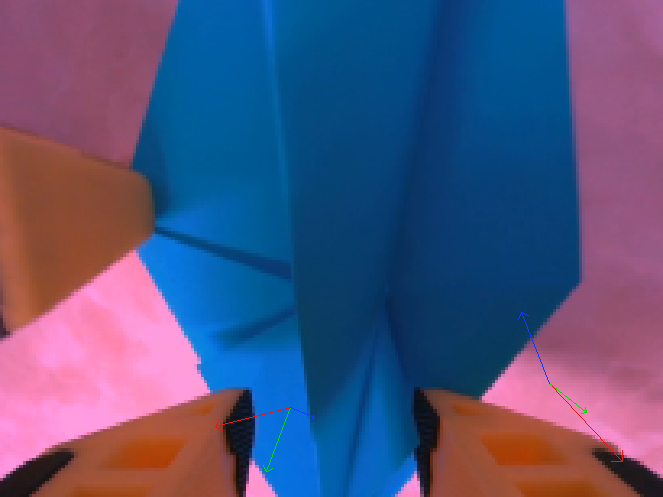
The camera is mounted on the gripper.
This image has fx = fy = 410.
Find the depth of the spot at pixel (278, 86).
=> ~107 millimetres
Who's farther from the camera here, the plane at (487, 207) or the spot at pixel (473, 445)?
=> the plane at (487, 207)
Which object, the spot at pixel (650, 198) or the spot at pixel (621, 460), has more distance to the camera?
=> the spot at pixel (650, 198)
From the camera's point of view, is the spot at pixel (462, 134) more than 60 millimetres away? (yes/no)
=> yes
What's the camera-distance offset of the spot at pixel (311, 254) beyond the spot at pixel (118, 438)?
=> ~44 millimetres
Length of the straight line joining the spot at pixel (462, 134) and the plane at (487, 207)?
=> ~19 millimetres
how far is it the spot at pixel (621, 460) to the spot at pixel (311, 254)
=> ~78 millimetres
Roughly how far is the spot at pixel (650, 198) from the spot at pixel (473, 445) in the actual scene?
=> ~75 millimetres
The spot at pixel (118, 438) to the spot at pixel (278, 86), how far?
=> ~87 millimetres
